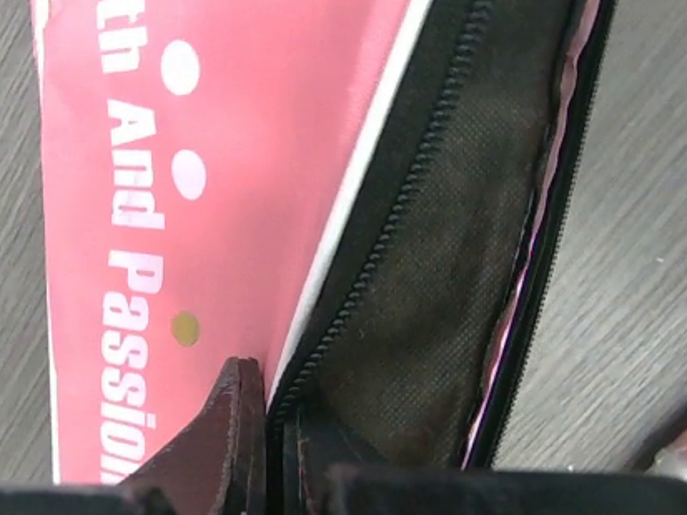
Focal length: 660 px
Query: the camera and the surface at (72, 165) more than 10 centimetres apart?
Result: yes
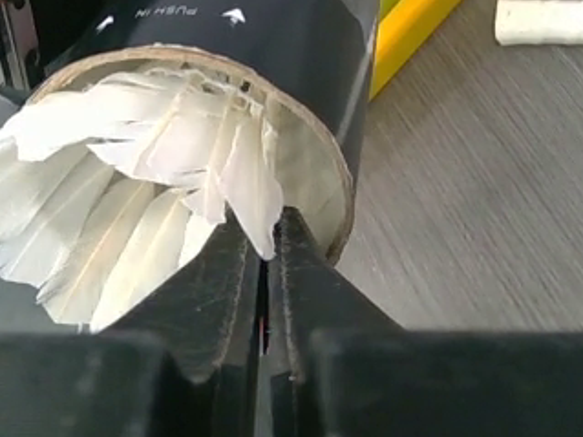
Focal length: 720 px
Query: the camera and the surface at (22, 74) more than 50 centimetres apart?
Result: no
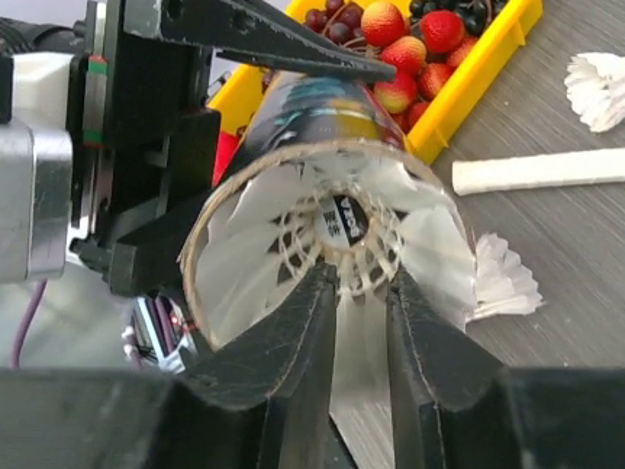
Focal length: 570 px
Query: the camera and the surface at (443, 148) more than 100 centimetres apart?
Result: no
